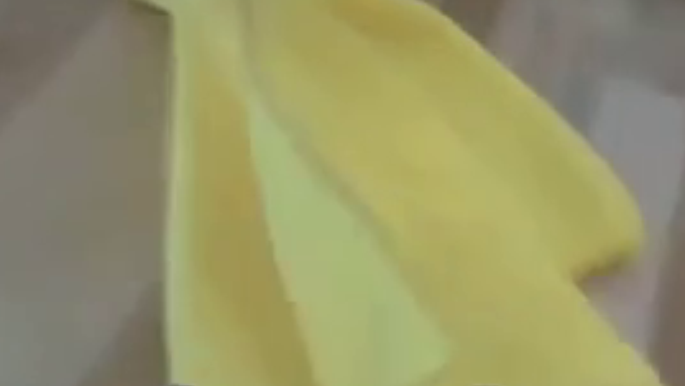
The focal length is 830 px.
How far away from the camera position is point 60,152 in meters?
0.325

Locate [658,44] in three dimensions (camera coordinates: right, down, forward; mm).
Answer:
(156, -73, 443)

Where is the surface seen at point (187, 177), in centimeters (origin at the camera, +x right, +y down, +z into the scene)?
(-5.6, -0.5, 29.9)

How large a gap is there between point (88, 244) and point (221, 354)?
74 mm

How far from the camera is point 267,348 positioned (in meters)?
0.268

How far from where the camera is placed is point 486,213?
324mm

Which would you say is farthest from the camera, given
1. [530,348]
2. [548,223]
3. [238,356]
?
[548,223]

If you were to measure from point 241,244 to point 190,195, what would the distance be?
28 mm

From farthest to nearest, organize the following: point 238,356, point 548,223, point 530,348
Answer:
1. point 548,223
2. point 530,348
3. point 238,356

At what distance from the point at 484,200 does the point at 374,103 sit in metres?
0.059

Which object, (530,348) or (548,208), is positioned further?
(548,208)

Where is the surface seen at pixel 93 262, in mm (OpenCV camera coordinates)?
(-92, 25, 297)

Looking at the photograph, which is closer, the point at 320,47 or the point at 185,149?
the point at 185,149

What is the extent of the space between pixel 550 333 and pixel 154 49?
20.6 cm

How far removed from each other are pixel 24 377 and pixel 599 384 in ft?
0.644

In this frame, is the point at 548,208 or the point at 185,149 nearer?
the point at 185,149

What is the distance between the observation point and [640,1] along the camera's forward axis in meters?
0.462

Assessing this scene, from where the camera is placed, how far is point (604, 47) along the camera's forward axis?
0.433 meters

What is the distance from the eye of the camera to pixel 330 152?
0.326 metres

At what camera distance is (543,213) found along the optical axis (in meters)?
0.338

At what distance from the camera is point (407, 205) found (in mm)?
320

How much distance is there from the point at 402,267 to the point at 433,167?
0.049 m

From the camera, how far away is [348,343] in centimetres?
25.7
